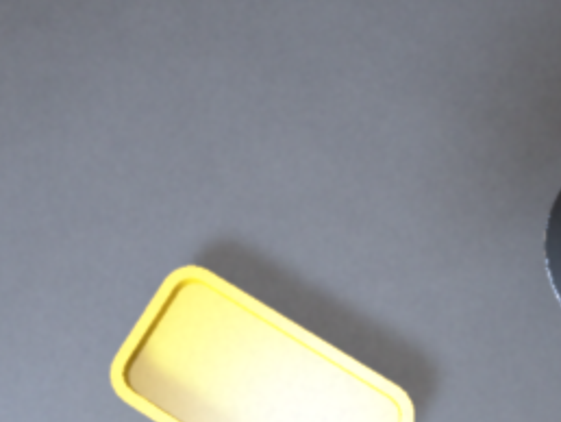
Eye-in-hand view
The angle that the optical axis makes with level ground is 75°.
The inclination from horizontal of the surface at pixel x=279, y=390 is 0°.
